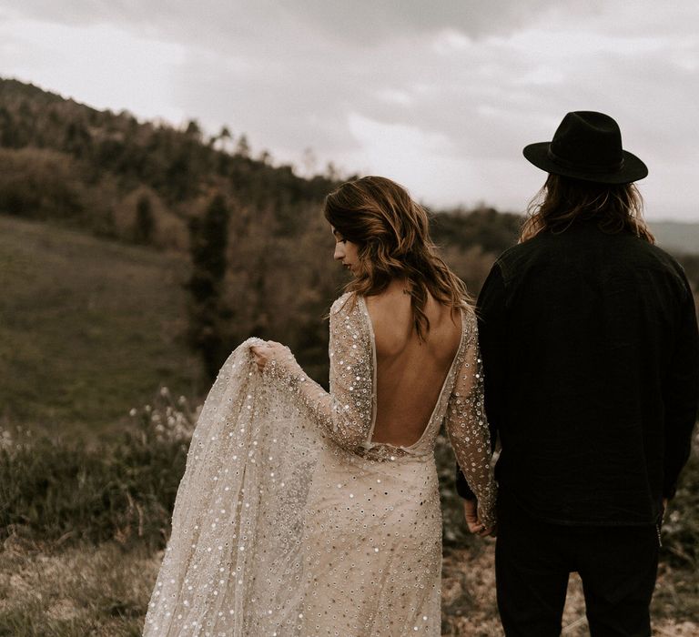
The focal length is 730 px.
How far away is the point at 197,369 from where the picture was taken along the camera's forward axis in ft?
117

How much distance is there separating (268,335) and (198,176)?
1307 inches

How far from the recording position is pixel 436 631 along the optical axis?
291cm

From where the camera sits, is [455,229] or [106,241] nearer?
[455,229]

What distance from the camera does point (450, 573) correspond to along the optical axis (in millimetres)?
5059

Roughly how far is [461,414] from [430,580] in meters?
0.65

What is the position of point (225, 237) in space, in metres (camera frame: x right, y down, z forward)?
(-5.69, -3.69, 33.59)

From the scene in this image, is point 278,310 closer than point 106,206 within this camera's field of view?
Yes

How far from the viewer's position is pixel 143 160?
6656 centimetres

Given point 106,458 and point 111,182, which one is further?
point 111,182

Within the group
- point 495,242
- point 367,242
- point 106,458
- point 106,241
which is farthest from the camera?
point 106,241

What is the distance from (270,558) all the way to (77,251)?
5446 centimetres

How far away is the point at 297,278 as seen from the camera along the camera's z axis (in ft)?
120

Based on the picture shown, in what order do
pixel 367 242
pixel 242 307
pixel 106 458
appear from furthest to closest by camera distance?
pixel 242 307 > pixel 106 458 > pixel 367 242

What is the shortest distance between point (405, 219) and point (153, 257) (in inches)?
2195

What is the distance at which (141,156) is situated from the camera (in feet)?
219

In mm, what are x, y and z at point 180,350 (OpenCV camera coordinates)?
(-9140, 1749, 39688)

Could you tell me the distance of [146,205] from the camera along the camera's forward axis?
59.6m

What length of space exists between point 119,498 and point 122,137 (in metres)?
68.6

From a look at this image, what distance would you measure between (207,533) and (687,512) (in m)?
4.08

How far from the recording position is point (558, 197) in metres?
2.60

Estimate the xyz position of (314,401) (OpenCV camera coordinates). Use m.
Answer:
(-0.14, 0.33, 2.89)

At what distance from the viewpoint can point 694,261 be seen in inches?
1574
